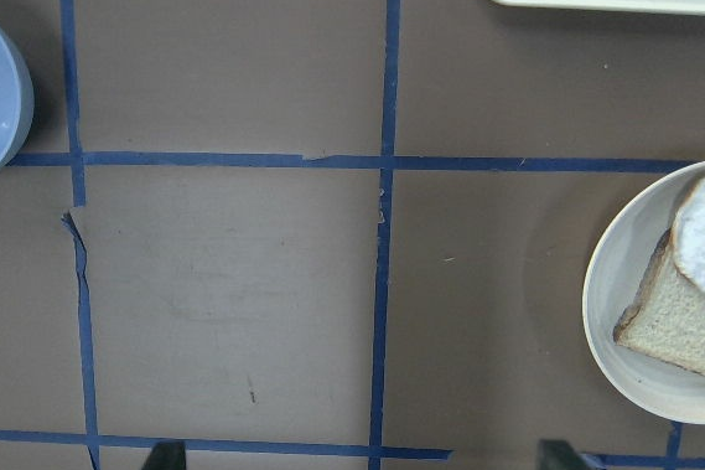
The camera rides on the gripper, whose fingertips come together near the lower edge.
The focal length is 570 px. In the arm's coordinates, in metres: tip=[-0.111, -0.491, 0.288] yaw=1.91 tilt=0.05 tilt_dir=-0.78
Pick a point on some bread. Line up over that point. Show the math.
Bread: at (662, 326)
Spot straight below the gripper: (348, 270)
Error right in the image ≈ 0.234 m
Error up in the image ≈ -0.042 m
Image right, in the arm's axes = (cos(yaw), sin(yaw)) = (cos(1.91), sin(1.91)) = (-0.333, 0.943)
Image up, in the arm's axes = (-sin(yaw), cos(yaw)) = (-0.943, -0.333)
Move = error right × image right + error up × image up = 0.234 × (-0.333, 0.943) + (-0.042) × (-0.943, -0.333) = (-0.038, 0.235) m
New position = tip + move = (-0.111, -0.491) + (-0.038, 0.235) = (-0.149, -0.256) m
Distance to move = √((-0.038)² + 0.235²) = 0.238 m
Lined up before moving (within 0.02 m)? 0.238 ≥ 0.02, so no
